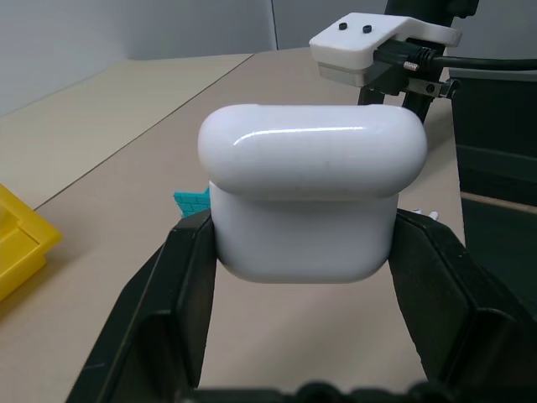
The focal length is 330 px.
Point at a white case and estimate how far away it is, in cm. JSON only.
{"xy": [310, 193], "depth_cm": 7.1}
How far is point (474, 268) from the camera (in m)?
0.066
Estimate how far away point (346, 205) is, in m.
0.082
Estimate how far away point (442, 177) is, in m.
0.268
